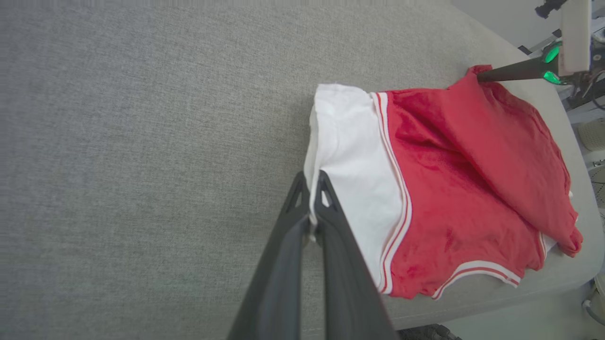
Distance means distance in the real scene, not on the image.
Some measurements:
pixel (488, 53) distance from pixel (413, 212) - 35.5 cm
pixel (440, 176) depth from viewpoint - 23.5 cm
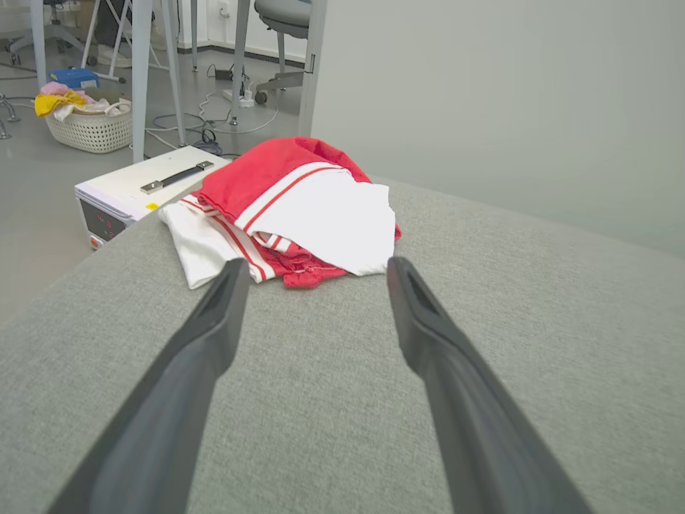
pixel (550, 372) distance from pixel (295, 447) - 18.2 cm
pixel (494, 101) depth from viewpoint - 61.3 cm
